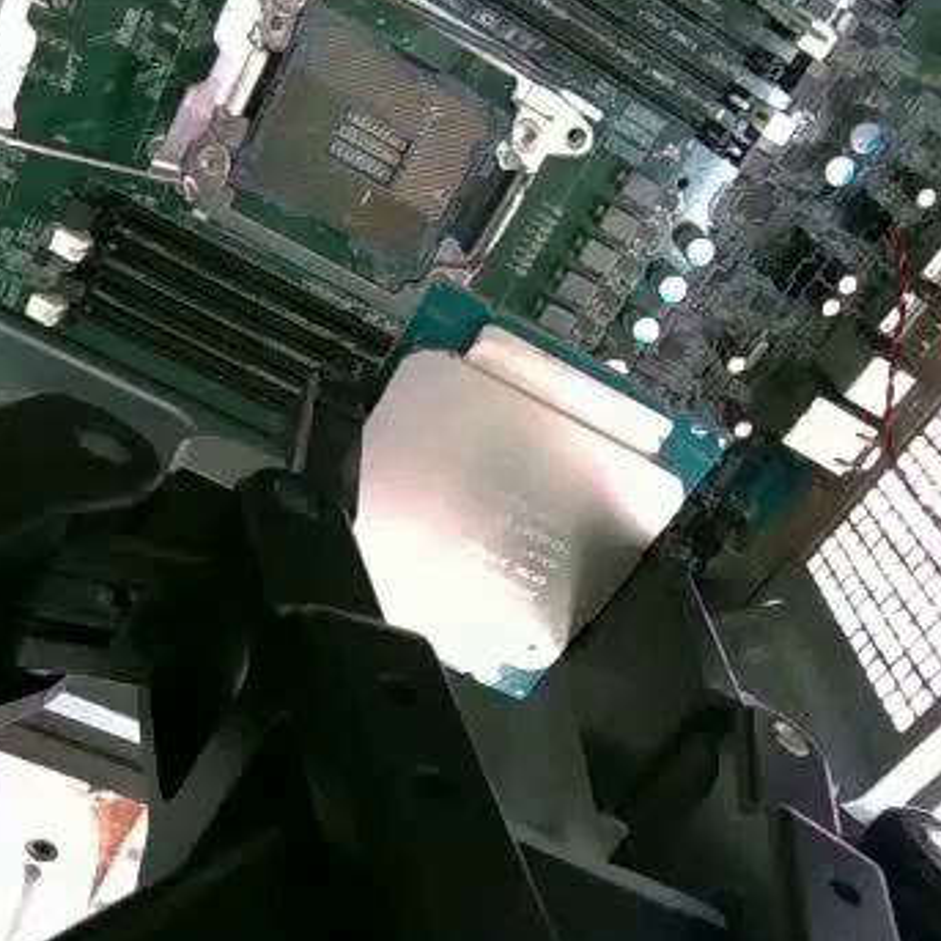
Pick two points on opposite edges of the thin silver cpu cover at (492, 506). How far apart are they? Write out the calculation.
Real size: about 4.1 cm
Edge pixels: (365, 438), (624, 576)
Apparent size = sqrt((624 - 365)^2 + (576 - 438)^2) = 293 px
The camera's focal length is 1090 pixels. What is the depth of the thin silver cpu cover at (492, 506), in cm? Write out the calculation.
Depth = focal length * real size / apparent size = 1090 * 4.1 / 293 = 15.3 cm
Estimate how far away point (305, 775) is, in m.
0.084
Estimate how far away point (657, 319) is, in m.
0.310
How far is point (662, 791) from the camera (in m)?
0.123
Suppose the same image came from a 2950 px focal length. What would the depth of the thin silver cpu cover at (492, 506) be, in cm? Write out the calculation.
Depth = focal length * real size / apparent size = 2950 * 4.1 / 293 = 41.3 cm
